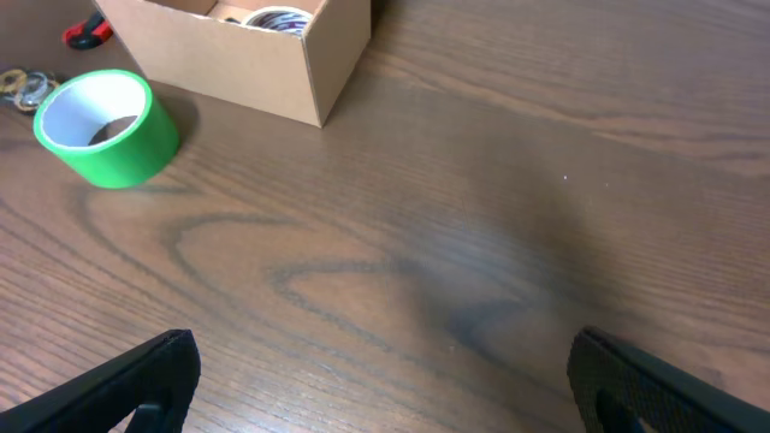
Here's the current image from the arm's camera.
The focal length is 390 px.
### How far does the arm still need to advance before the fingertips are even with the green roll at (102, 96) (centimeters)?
27.8

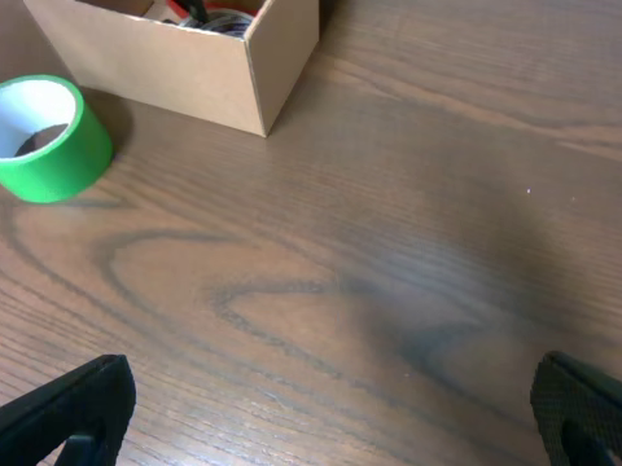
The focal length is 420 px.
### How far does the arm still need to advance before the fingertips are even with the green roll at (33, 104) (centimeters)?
27.8

